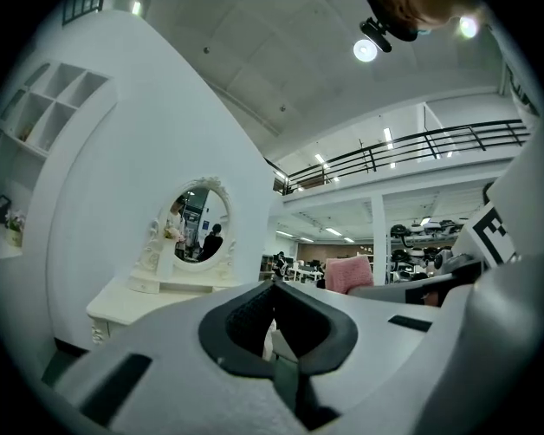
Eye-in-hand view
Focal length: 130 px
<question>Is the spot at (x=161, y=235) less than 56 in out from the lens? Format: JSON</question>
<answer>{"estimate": true}</answer>
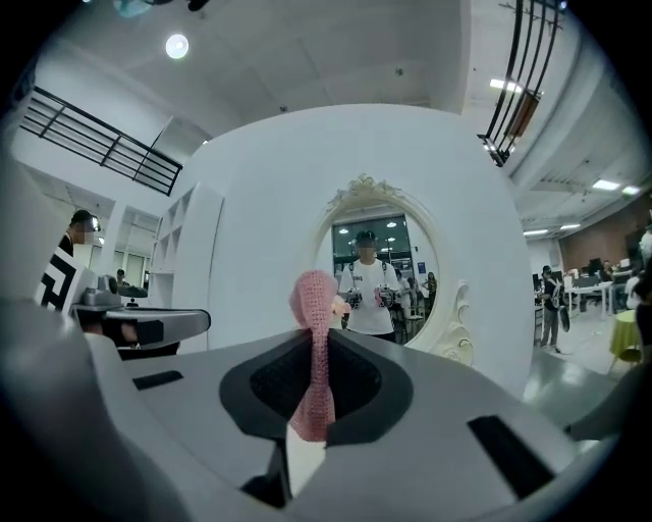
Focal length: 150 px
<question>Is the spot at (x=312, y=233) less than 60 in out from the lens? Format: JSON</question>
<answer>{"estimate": true}</answer>
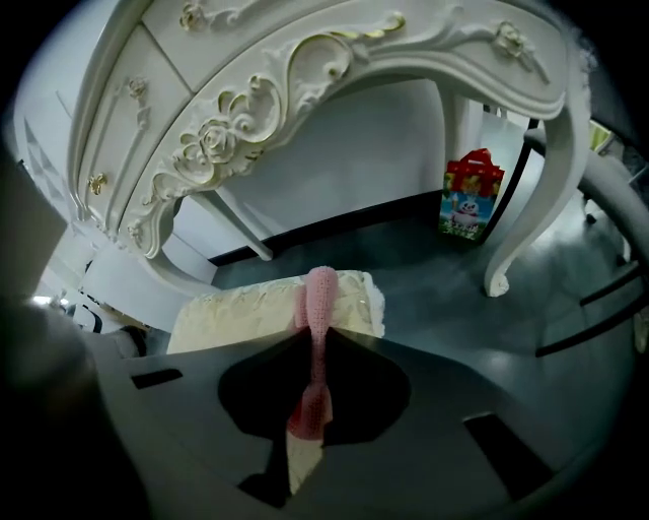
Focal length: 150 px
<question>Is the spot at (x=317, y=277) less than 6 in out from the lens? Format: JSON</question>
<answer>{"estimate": true}</answer>
